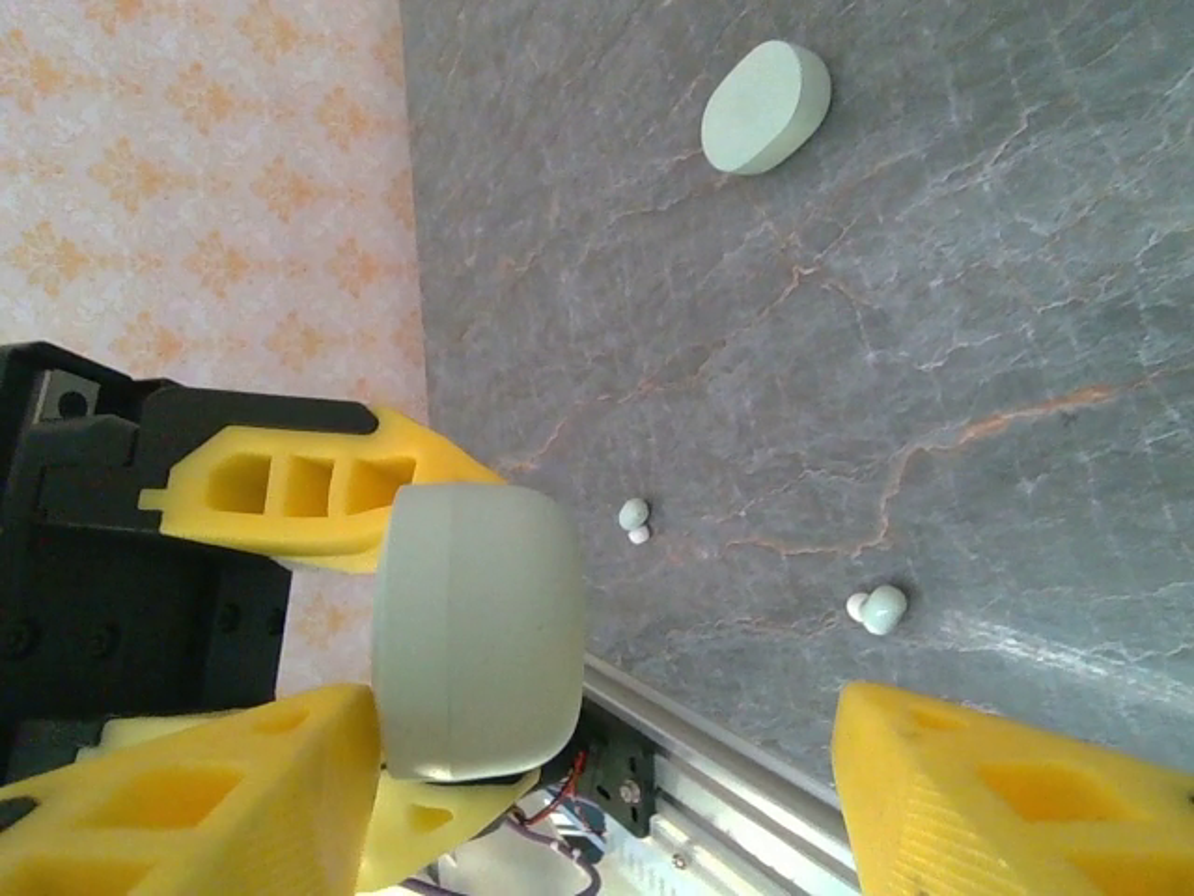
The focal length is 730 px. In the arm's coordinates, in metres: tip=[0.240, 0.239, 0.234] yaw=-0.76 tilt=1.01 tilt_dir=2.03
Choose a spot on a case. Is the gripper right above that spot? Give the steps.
Case: at (476, 635)
Spot straight below the gripper: (607, 716)
Offset right in the picture ≈ -0.007 m
Offset up in the picture ≈ 0.013 m
Picture right, in the arm's axes = (cos(yaw), sin(yaw)) = (cos(-0.76), sin(-0.76)) = (0.725, -0.689)
Picture up, in the arm's axes = (-sin(yaw), cos(yaw)) = (0.689, 0.725)
Move = offset right × picture right + offset up × picture up = -0.007 × (0.725, -0.689) + 0.013 × (0.689, 0.725) = (0.004, 0.014) m
New position = tip + move = (0.240, 0.239) + (0.004, 0.014) = (0.244, 0.253) m
Distance to move = √(0.004² + 0.014²) = 0.015 m
Lined up (within 0.02 m)? 0.015 < 0.02, so yes
